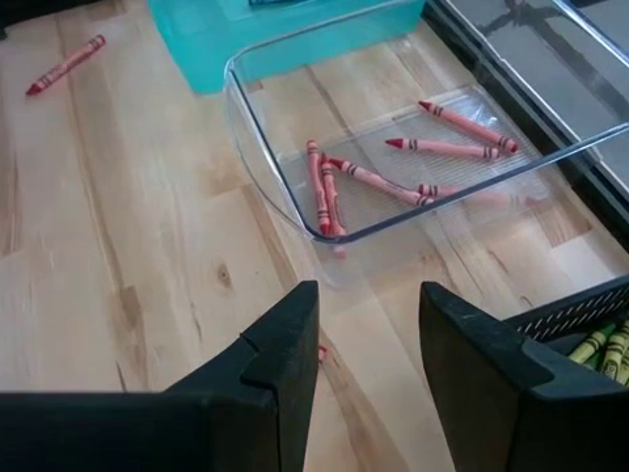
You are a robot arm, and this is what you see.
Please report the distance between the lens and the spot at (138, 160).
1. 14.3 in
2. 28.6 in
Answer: 1. 14.3 in
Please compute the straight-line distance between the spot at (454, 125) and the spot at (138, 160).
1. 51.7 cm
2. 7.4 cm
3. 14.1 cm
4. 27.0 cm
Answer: 4. 27.0 cm
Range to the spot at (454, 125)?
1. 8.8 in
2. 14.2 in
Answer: 2. 14.2 in
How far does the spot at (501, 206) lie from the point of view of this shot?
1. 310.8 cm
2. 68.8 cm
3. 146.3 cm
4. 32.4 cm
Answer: 4. 32.4 cm
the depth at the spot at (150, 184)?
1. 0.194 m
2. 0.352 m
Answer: 2. 0.352 m
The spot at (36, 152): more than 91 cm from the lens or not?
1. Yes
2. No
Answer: 2. No
